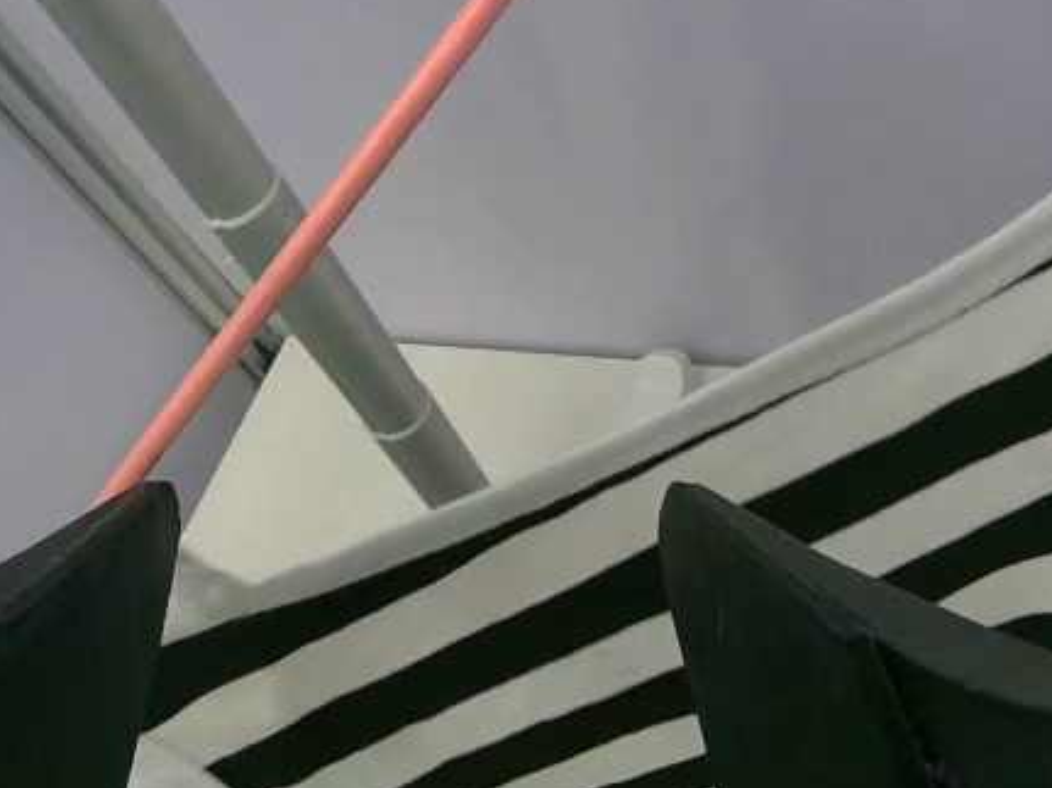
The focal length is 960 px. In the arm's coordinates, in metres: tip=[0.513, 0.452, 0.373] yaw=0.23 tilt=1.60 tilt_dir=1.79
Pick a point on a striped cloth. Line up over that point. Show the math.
Striped cloth: at (447, 708)
Going straight down, the gripper lands at: (518, 630)
Error right in the picture: about -0.023 m
Error up in the picture: about -0.005 m
Picture right, in the arm's axes = (cos(yaw), sin(yaw)) = (cos(0.23), sin(0.23)) = (0.974, 0.228)
Picture up, in the arm's axes = (-sin(yaw), cos(yaw)) = (-0.228, 0.974)
Move = error right * picture right + error up * picture up = -0.023 * (0.974, 0.228) + (-0.005) * (-0.228, 0.974) = (-0.021, -0.010) m
Target = tip + move = (0.513, 0.452) + (-0.021, -0.010) = (0.492, 0.442) m
Length of the move = sqrt((-0.021)^2 + (-0.010)^2) = 0.023 m
Lined up before the move (within 0.02 m)? 0.023 >= 0.02, so no
